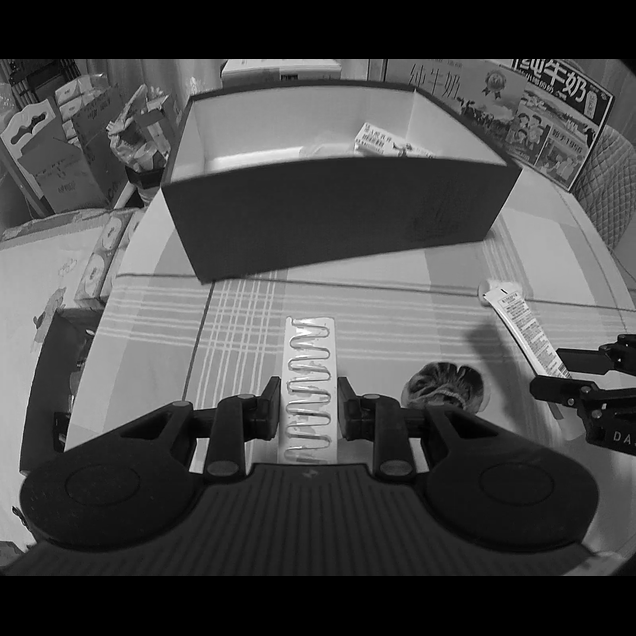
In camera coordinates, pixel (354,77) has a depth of one hundred five centimetres.
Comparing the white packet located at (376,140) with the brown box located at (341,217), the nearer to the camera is the brown box.
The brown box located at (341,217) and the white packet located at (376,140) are twenty-three centimetres apart.
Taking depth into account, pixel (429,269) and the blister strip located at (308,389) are twenty-two centimetres apart.
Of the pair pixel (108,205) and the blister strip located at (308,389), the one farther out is pixel (108,205).
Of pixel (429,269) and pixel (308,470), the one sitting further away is pixel (429,269).
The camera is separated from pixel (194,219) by twenty-one centimetres.
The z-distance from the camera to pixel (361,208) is twenty-four centimetres.
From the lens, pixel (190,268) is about twenty-nine centimetres away.
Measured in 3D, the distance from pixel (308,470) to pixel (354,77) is one hundred fifty-one centimetres.
